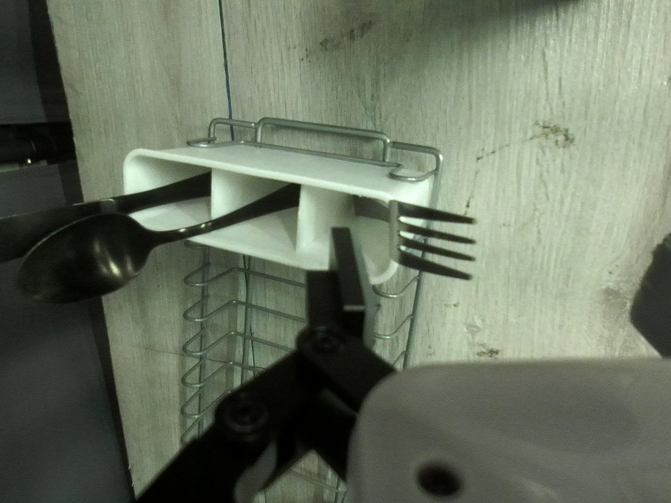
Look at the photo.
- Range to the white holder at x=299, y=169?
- about 255 millimetres
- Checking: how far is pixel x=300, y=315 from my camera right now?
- about 382 millimetres
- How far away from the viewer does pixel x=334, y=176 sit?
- about 245 millimetres
